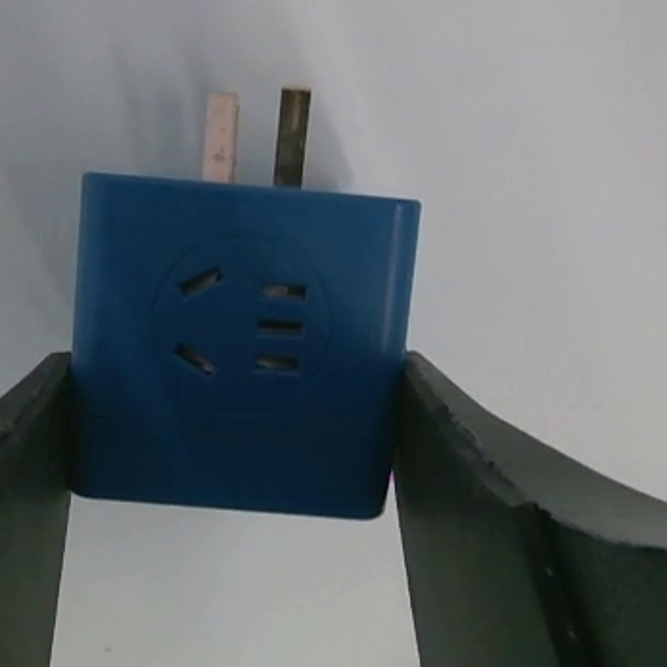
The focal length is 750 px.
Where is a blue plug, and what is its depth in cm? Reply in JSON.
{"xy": [242, 334], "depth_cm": 13.2}
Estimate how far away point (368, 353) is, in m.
0.133
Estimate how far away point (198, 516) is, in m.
0.195
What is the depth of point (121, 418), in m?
0.134
